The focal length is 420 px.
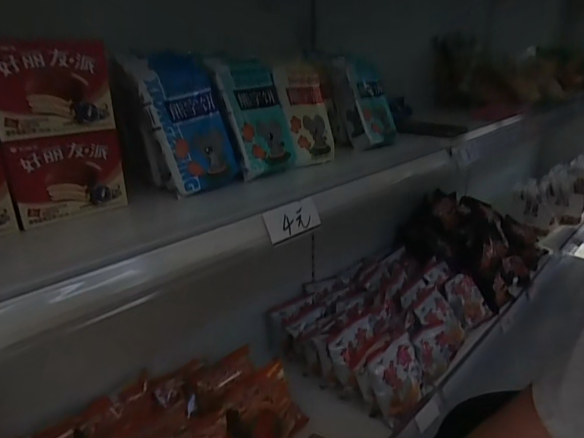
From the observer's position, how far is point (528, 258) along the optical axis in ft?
4.709

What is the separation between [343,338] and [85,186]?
0.605 meters

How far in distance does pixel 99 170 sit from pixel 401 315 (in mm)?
756

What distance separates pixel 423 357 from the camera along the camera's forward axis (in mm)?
880

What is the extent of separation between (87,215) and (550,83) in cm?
132.4

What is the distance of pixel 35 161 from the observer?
40.2cm

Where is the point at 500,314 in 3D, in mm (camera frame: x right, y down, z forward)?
(577, 265, 1159)

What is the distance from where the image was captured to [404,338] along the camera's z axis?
0.864 metres

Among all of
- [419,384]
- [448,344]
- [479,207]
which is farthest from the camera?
[479,207]

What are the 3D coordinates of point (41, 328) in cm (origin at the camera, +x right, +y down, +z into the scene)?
(-18.2, 7.9, 30.5)

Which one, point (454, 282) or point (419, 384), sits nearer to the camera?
point (419, 384)

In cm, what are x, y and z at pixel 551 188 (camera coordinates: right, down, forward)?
(116.0, -13.6, 187.5)

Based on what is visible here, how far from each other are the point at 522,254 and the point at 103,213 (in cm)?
139.3

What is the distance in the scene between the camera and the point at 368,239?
1198mm

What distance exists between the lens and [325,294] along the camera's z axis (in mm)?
1042

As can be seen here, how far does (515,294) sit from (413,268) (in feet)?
1.180

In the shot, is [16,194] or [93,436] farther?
[93,436]

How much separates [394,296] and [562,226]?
1181 mm

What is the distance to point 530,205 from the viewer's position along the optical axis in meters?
1.760

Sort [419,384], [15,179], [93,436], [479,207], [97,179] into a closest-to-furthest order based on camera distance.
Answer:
[15,179] < [97,179] < [93,436] < [419,384] < [479,207]

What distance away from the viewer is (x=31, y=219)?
0.411 metres

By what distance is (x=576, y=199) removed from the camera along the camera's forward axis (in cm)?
191.3

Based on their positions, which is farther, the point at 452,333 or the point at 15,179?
the point at 452,333
